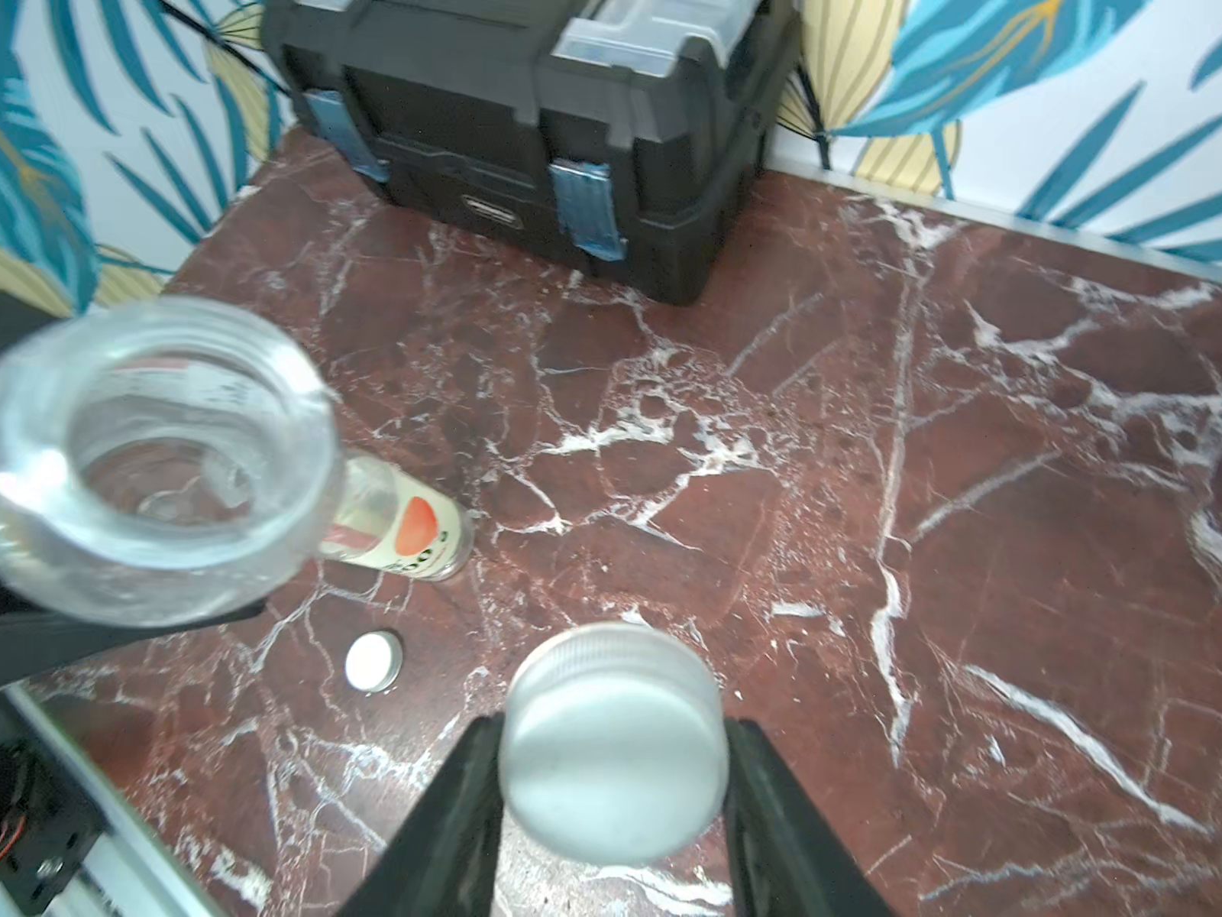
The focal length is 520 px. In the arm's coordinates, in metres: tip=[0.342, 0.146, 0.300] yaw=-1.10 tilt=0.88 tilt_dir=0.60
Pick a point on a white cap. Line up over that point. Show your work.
White cap: at (613, 739)
Where the gripper would land: (618, 745)
Gap right in the image ~ 0.001 m
Gap up in the image ~ 0.002 m
Image right, in the arm's axes = (cos(yaw), sin(yaw)) = (cos(-1.10), sin(-1.10)) = (0.454, -0.891)
Image up, in the arm's axes = (-sin(yaw), cos(yaw)) = (0.891, 0.454)
Move = gap right * image right + gap up * image up = 0.001 * (0.454, -0.891) + 0.002 * (0.891, 0.454) = (0.002, 0.000) m
New position = tip + move = (0.342, 0.146) + (0.002, 0.000) = (0.344, 0.146) m
Distance to move = sqrt(0.002**2 + 0.000**2) = 0.002 m
Already lined up (within 0.02 m)? 0.002 < 0.02, so yes
